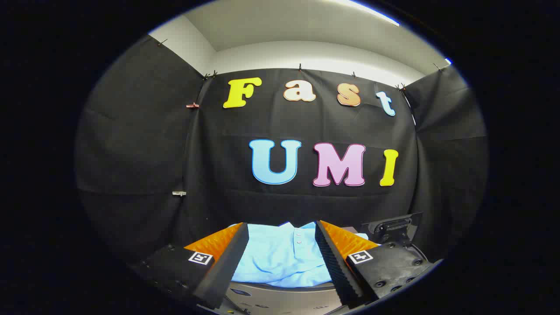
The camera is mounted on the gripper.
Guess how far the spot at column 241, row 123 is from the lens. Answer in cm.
90.6 cm
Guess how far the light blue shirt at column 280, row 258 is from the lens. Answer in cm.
23.5 cm
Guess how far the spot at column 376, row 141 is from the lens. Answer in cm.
90.2 cm
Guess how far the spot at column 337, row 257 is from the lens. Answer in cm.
7.4 cm
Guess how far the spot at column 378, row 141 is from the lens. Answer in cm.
90.2 cm
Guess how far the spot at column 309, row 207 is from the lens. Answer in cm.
87.6 cm
